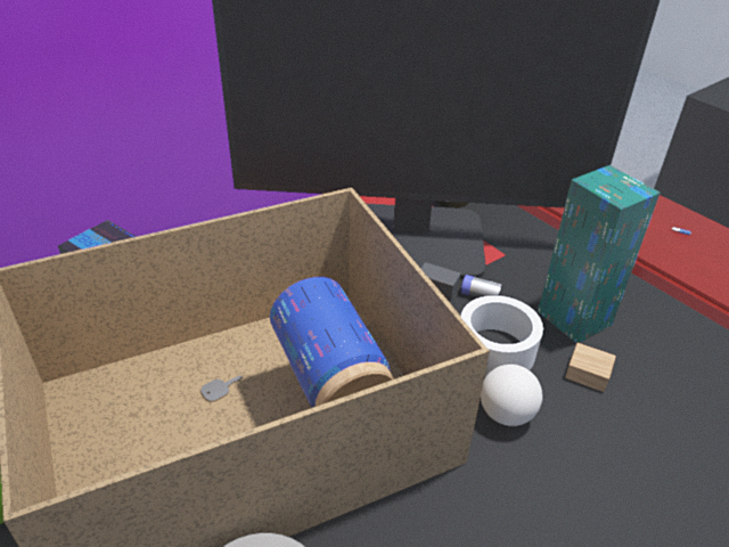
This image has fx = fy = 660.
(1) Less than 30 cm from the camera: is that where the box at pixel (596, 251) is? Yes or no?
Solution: No
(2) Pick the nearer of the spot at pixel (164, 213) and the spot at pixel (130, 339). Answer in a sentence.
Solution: It's the spot at pixel (130, 339).
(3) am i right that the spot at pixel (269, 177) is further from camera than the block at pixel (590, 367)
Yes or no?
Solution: Yes
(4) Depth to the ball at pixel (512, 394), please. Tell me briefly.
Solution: About 69.6 cm from the camera.
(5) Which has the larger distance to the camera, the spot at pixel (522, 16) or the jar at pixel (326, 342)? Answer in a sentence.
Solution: The spot at pixel (522, 16) is further.
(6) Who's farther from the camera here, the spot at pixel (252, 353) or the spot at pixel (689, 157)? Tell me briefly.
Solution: The spot at pixel (689, 157).
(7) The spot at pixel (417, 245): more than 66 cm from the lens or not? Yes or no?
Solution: Yes
